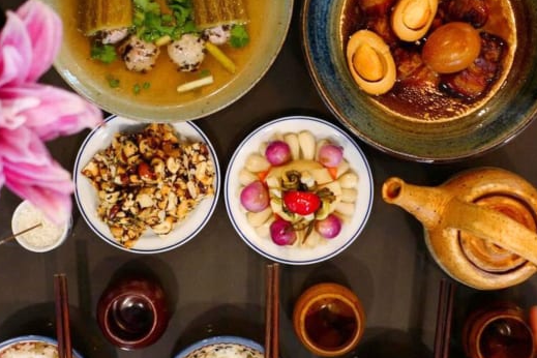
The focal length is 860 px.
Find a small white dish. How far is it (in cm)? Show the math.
Pixel: (266, 240)
Edge pixels: (298, 264), (300, 116)
Apparent size = sqrt((300 - 298)**2 + (264 - 116)**2) = 148 px
True size ~ 13.1 cm
Depth = focal length * true size / apparent size = 860 * 13.1 / 148 = 76.1 cm
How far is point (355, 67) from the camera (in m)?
0.722
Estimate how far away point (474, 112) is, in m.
0.735
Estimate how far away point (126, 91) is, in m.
0.738
